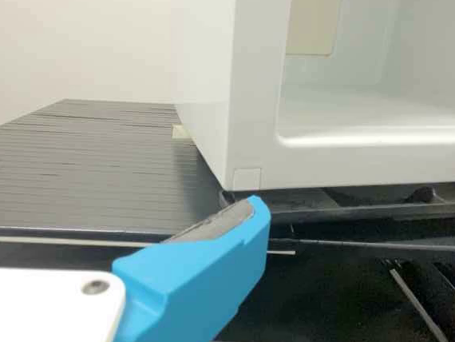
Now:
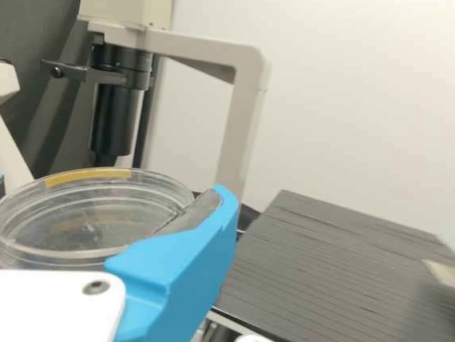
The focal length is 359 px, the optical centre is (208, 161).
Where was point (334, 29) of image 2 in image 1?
out of view
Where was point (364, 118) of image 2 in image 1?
[132, 7]
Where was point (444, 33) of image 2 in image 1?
out of view
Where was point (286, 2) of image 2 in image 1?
out of view
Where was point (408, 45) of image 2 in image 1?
out of view
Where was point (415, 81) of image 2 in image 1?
out of view
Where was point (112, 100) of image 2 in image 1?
out of view
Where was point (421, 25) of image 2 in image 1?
out of view
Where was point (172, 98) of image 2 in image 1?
out of view
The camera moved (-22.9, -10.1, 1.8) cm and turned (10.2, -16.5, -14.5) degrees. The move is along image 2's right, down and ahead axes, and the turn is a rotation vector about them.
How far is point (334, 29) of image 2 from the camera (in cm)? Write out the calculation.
In image 1: out of view, so can't triangulate
Depth by eye ≈ 87.9 cm
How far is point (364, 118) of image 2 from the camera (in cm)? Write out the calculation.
In image 1: (132, 7)
Lens distortion: small
Without the rotation = (132, 7) rotated by (-10.2, 16.5, 14.5) degrees = (268, 78)
Shift in x = 268 − 364 = -96 px
Pixels from centre = 268 − 208 = 60 px
Depth = (focal length × move right − pixels from centre × move ahead) ÷ shift = (359 × (-22.9) − 60 × 1.8) ÷ (-96) = (-8221.1 − 108) ÷ (-96) = -8329.1 ÷ (-96) = 86.8 cm
